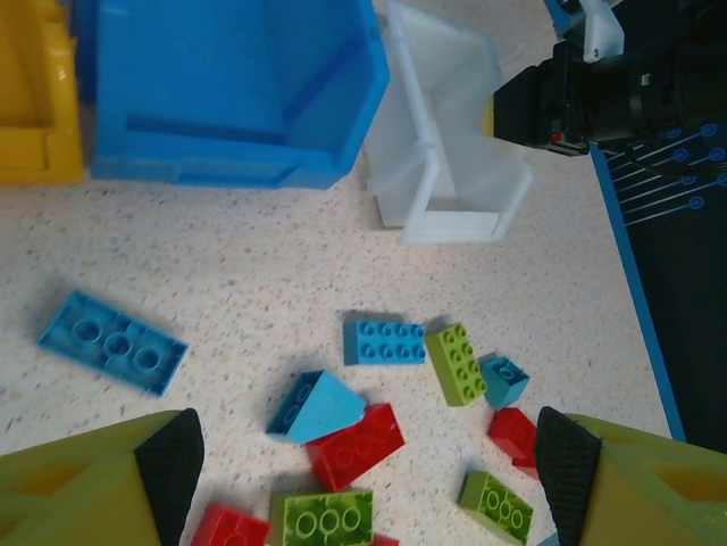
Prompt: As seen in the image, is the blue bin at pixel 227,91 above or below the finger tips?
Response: In the image, the blue bin at pixel 227,91 is above the finger tips.

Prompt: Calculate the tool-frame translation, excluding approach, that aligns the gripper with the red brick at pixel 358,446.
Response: To center the red brick at pixel 358,446 on the tool axis, the gripper moves 0.7 centimeters left and 16.4 centimeters down.

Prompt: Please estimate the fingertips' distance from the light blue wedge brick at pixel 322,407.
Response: The separation between the fingertips and the light blue wedge brick at pixel 322,407 measures 18.9 centimeters.

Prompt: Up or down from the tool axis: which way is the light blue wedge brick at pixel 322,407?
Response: To aim directly at the light blue wedge brick at pixel 322,407, the end effector must shift, in its own frame, down.

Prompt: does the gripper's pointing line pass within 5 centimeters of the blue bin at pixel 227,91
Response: No.

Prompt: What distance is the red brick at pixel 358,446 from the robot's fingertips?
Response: Straight-line range from the fingertips to the red brick at pixel 358,446: 21.7 centimeters.

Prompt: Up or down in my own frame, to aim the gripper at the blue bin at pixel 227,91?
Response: For pointing at the blue bin at pixel 227,91, the required vertical shift in the gripper's frame is up.

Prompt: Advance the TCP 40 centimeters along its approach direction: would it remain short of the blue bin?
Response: No.

